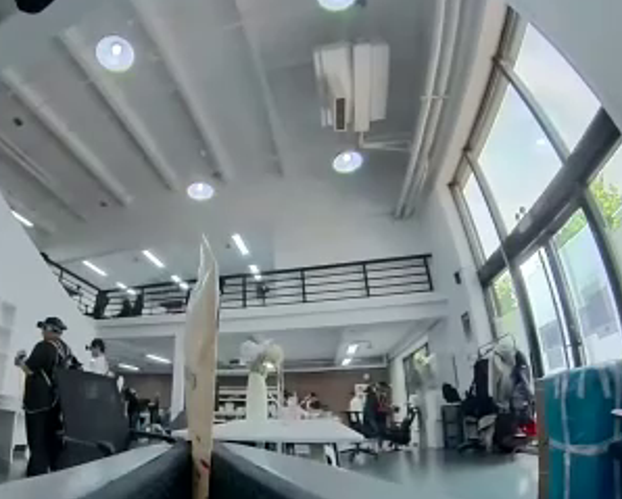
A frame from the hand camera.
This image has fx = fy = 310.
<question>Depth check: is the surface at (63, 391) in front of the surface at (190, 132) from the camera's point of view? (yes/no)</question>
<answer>Yes.</answer>
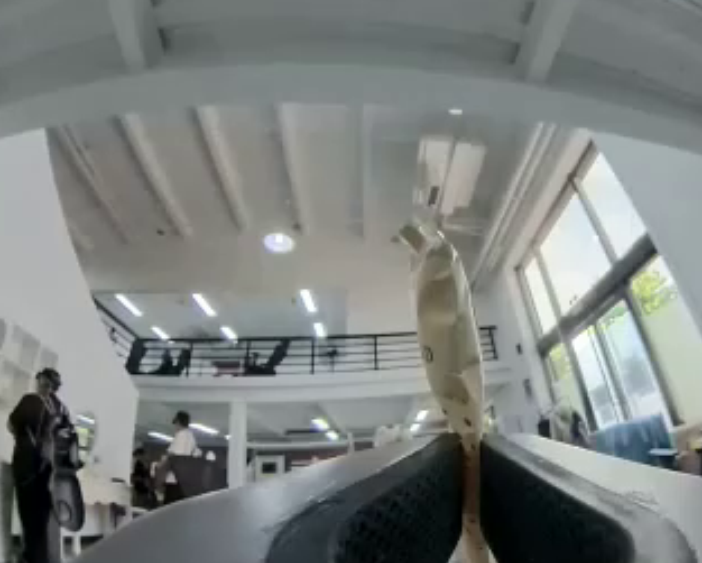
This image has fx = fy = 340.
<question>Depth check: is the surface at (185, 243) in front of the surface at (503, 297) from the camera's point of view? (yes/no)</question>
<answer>No.</answer>
